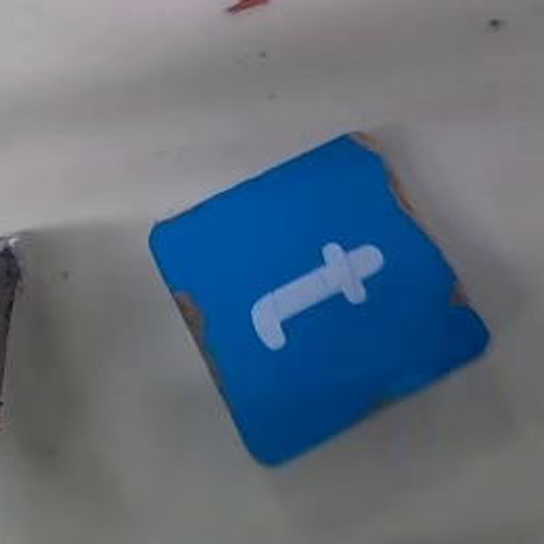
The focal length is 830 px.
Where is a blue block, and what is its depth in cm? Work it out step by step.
Position in the image: (321, 304)
Opposite edges: (261, 176), (376, 407)
Apparent size = sqrt((376 - 261)^2 + (407 - 176)^2) = 258 px
Real size ≈ 3.1 cm
Depth = focal length * real size / apparent size = 830 * 3.1 / 258 = 10.0 cm
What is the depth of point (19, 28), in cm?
11.8
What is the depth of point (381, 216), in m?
0.10
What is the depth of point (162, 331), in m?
0.11
